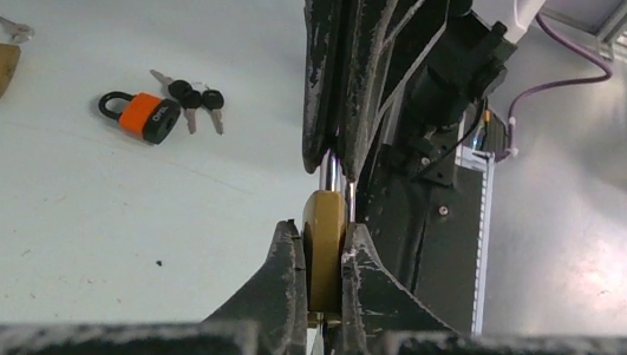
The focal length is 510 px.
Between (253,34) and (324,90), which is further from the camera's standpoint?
(253,34)

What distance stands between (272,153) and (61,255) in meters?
0.208

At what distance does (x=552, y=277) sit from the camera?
0.502m

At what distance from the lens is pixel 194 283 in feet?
1.404

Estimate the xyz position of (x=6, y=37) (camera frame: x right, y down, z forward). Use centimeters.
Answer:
(-31.2, -14.3, 52.5)

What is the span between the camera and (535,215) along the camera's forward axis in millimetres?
543

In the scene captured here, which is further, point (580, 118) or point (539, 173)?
point (580, 118)

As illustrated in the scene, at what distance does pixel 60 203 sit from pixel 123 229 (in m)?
0.058

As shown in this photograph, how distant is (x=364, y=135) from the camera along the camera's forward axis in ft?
0.468

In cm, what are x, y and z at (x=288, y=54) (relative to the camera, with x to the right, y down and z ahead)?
(-2.8, -14.5, 59.9)

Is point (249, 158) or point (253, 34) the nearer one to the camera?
point (249, 158)

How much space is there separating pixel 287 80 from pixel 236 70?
0.188 ft

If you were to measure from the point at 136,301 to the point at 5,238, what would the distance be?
0.117m

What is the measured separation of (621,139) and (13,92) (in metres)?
0.705

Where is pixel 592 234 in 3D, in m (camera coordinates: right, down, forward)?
(0.307, 0.062, 0.545)

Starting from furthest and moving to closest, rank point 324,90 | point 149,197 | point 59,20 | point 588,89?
point 588,89 > point 59,20 > point 149,197 > point 324,90

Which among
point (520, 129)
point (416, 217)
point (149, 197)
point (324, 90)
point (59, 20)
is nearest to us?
point (324, 90)

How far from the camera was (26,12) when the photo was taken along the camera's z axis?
0.549 meters

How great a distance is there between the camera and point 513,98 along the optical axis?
0.638 meters

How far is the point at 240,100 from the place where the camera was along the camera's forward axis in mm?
545

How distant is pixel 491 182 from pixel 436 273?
0.143 meters

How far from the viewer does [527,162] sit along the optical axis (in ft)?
1.914

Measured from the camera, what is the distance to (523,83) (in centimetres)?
66.1
